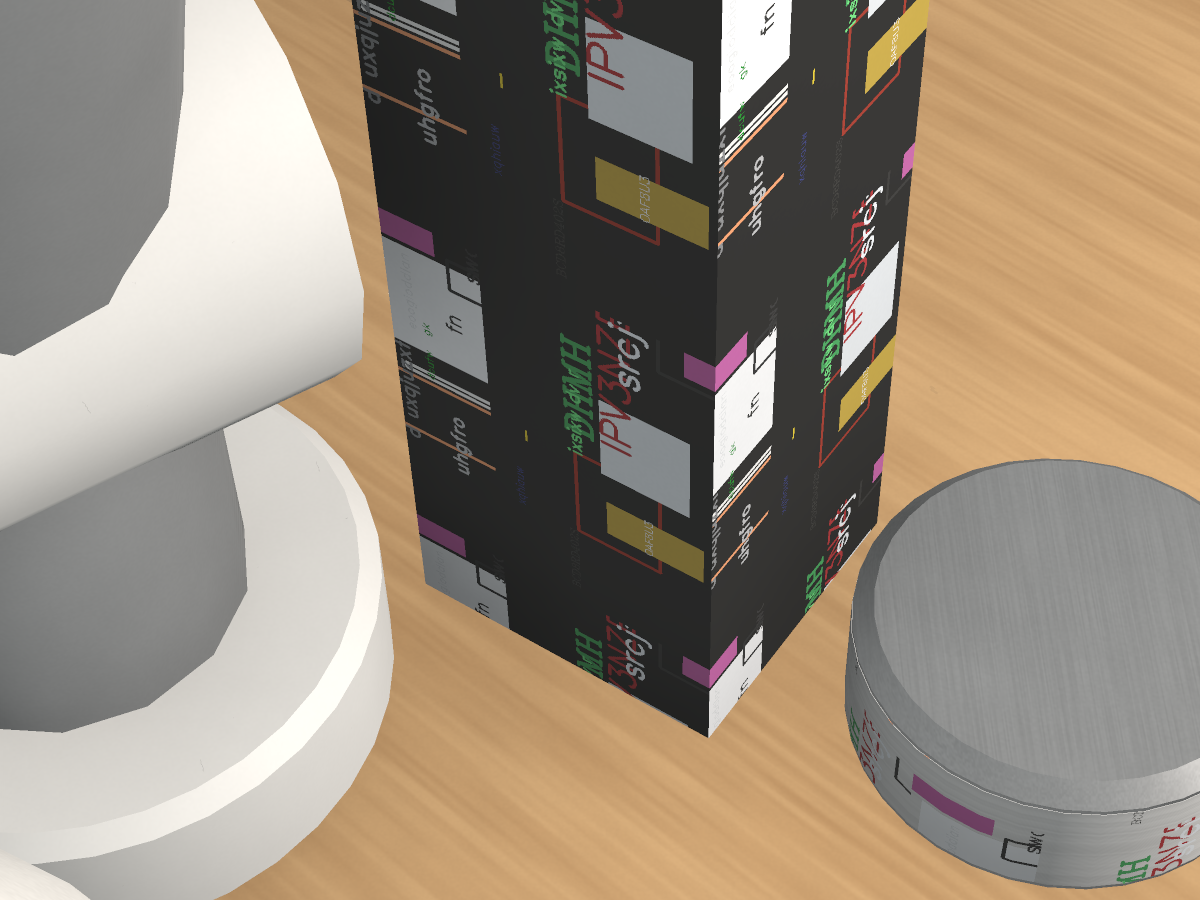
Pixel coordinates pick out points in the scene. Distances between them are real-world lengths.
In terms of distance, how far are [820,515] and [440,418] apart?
8.0cm

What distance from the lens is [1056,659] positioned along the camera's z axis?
453 mm

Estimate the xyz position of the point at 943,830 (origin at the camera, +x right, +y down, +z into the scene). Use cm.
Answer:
(6.5, 7.2, 45.7)

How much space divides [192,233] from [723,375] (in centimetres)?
9.3

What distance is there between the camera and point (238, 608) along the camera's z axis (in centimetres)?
46.6

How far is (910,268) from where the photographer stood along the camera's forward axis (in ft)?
1.879

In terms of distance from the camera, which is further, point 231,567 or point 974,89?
point 974,89

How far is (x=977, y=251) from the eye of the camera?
0.576 metres

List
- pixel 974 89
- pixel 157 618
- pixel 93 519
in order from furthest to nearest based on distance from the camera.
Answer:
1. pixel 974 89
2. pixel 157 618
3. pixel 93 519

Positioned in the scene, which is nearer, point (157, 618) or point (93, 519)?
point (93, 519)

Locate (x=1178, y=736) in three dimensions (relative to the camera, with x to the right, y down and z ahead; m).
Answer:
(0.106, 0.053, 0.441)

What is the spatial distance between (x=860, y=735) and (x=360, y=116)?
9.07 inches

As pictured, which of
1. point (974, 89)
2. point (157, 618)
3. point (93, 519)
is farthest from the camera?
point (974, 89)

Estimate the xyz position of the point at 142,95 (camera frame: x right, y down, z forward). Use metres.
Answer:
(-0.063, -0.049, 0.329)

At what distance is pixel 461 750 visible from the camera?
1.590 feet

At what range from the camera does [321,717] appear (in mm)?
452

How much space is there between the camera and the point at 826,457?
47.2 cm

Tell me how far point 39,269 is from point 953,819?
8.10 inches

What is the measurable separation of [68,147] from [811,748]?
0.730 ft

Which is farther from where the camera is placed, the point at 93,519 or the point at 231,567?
the point at 231,567

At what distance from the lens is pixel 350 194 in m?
0.594

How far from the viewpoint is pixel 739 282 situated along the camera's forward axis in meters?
0.395

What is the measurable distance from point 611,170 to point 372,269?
0.659ft
